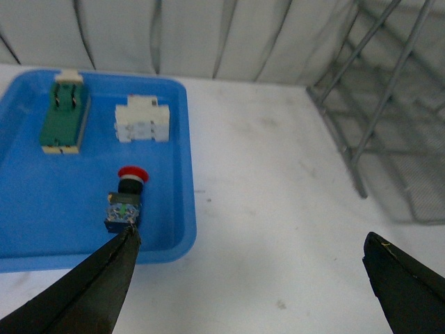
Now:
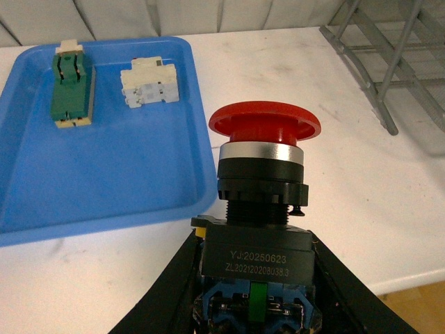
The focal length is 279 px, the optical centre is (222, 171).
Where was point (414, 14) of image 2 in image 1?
[386, 96]
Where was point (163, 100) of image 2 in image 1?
[152, 138]
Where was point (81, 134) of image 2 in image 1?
[66, 162]
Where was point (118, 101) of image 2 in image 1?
[109, 134]
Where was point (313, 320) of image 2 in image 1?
on the gripper
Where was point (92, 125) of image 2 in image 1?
[79, 155]
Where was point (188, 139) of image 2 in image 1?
[172, 180]
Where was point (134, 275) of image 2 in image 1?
hidden
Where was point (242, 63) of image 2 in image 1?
[232, 112]
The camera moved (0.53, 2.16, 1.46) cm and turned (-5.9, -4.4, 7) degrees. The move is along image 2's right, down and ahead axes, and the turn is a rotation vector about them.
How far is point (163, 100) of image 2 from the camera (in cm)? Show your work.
Match in image 1: (152, 138)
Lens distortion: small
With the camera's turn undone = (152, 138) rotated by (5.9, 4.4, -7) degrees = (168, 117)
Shift in y = 117 - 100 = 17 px
Pixels from centre = 117 - 171 = -54 px
Depth = (focal length · move down - pixels from centre · move ahead) / shift = (279 · 2.16 - (-54) · 1.46) / 17 = (602.64 - (-78.84)) / 17 = 681.48 / 17 = 40.1 cm
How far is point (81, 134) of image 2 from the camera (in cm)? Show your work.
Match in image 1: (66, 162)
Lens distortion: small
With the camera's turn undone = (66, 162) rotated by (5.9, 4.4, -7) degrees = (91, 151)
Shift in y = 151 - 134 = 17 px
Pixels from centre = 151 - 171 = -20 px
Depth = (focal length · move down - pixels from centre · move ahead) / shift = (279 · 2.16 - (-20) · 1.46) / 17 = (602.64 - (-29.2)) / 17 = 631.84 / 17 = 37.2 cm
